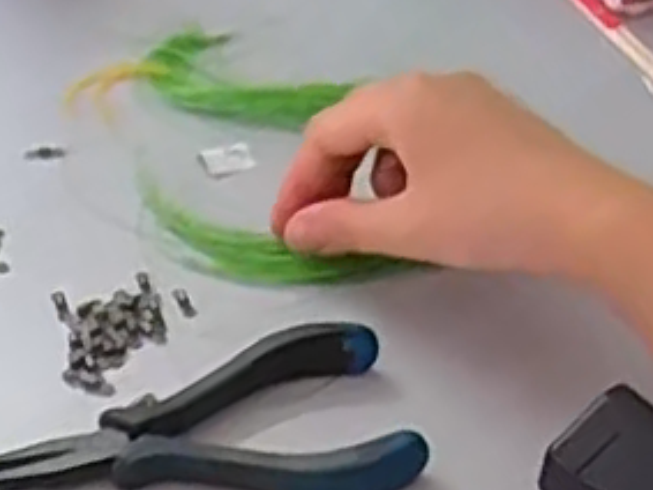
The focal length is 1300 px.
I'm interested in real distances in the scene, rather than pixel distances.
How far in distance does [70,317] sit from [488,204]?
0.141m

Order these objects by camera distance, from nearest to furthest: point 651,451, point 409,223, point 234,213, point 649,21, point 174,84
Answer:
point 651,451, point 409,223, point 234,213, point 174,84, point 649,21

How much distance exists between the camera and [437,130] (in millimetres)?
403

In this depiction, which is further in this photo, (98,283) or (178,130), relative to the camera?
(178,130)

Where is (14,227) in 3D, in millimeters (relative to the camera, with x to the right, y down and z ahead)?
(-110, -6, 464)

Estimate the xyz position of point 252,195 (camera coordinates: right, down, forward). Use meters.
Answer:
(-0.027, -0.018, 0.480)

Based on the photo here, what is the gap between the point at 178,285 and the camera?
440 millimetres

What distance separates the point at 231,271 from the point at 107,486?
0.107 metres

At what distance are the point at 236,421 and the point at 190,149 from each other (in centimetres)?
14.4

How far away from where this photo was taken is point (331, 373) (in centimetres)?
40.4

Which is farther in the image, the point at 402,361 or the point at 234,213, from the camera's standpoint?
the point at 234,213

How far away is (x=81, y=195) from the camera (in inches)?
18.93

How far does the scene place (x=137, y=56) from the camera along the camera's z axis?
56.7cm

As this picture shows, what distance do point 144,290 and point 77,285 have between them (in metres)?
0.023

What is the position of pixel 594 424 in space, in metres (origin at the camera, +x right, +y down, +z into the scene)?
(0.071, 0.047, 0.341)

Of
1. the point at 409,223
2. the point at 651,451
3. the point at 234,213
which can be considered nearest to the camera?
the point at 651,451

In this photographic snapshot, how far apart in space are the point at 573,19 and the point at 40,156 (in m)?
0.254

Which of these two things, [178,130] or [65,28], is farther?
[65,28]

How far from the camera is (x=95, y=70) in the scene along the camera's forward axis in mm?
554

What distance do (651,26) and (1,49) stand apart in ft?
0.978

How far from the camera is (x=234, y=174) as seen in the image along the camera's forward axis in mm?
493

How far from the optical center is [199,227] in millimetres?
466

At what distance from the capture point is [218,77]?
1.812 ft
